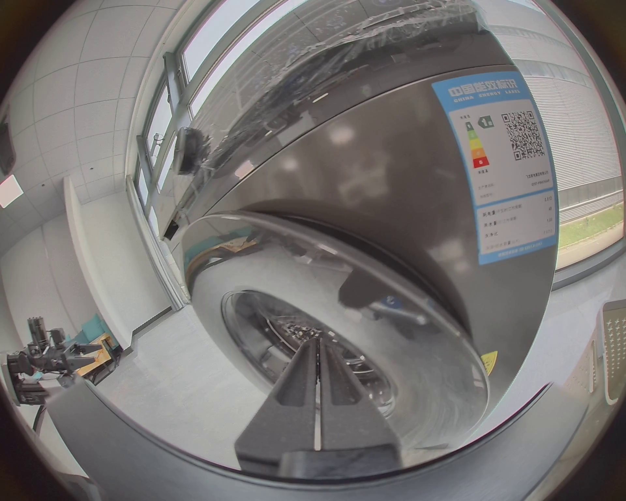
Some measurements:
Input: What distance separates the spot at pixel (x=398, y=235) from the camera, in centimeters?
Output: approx. 10.0 cm
Input: The spot at pixel (x=453, y=264) and the spot at pixel (x=174, y=235): which of them is farther from the lens?
Output: the spot at pixel (x=174, y=235)
Input: Note to self: check how much farther the spot at pixel (x=162, y=274) is from the camera than the spot at pixel (x=390, y=209). [centimeters]
Output: approx. 233.3 cm
Input: What distance is there between the spot at pixel (x=453, y=264) and the spot at pixel (x=390, y=209), in centimeters?
Output: approx. 5.4 cm
Input: how far away is the spot at pixel (x=234, y=122) from the camera in this shot
[centimeters]
Output: approx. 11.0 cm
Input: what is distance of the spot at pixel (x=431, y=222) to the camera
[centimeters]
Output: approx. 8.6 cm
